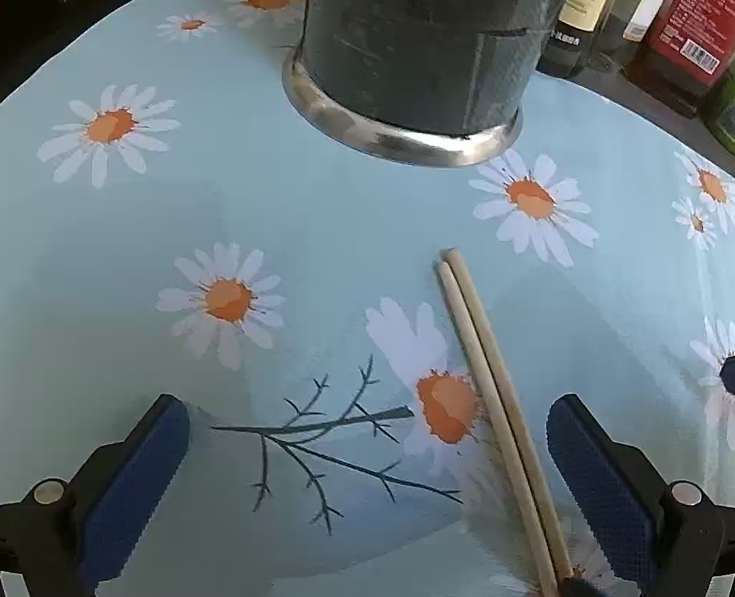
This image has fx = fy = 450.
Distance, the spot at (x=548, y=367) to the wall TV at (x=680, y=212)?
There isn't a wall TV in this view.
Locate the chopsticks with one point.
(x=502, y=419)
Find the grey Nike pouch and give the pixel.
I don't see the grey Nike pouch anywhere in the frame.
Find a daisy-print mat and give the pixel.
(x=295, y=208)
